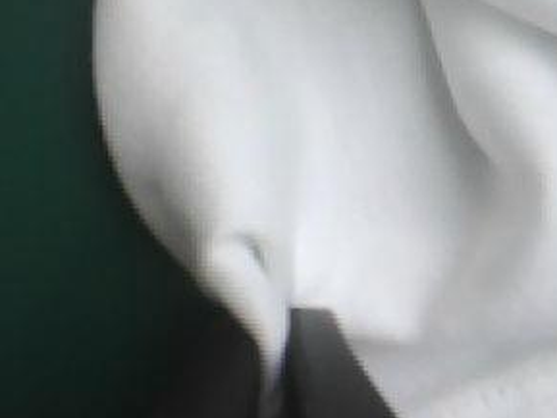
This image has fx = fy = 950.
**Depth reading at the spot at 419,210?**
Close to 0.127 m.

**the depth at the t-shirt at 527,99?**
It's roughly 0.120 m from the lens.

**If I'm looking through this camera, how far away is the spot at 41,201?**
Approximately 0.128 m.

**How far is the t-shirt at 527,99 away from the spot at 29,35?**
0.066 m or so.

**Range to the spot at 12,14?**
I'd estimate 0.127 m.

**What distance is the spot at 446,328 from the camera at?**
I'd estimate 0.125 m.

